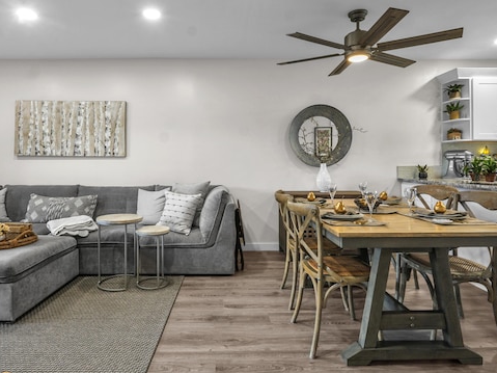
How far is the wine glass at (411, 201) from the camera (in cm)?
233.2
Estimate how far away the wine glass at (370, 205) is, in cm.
238.5
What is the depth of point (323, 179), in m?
3.916
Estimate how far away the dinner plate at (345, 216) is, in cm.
205.9
